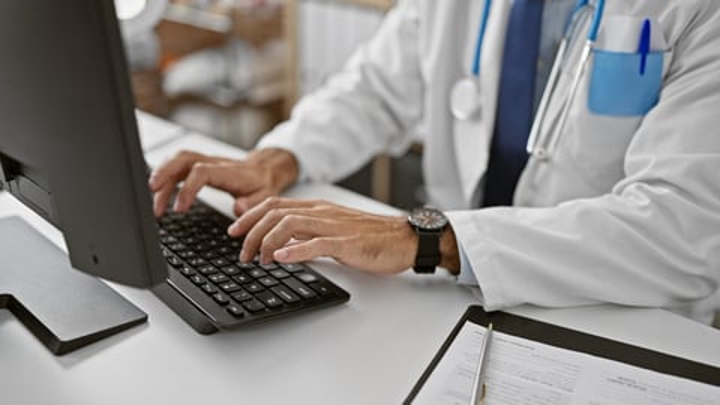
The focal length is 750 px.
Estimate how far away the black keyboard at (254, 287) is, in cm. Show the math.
Opposite edges: (165, 214), (319, 309)
Actual size: about 20.5 cm
Size in pixels = sqrt((319 - 165)^2 + (309 - 214)^2) = 181 px
Distance from the camera = focal length * actual size / size in pixels = 750 * 20.5 / 181 = 84.9 cm
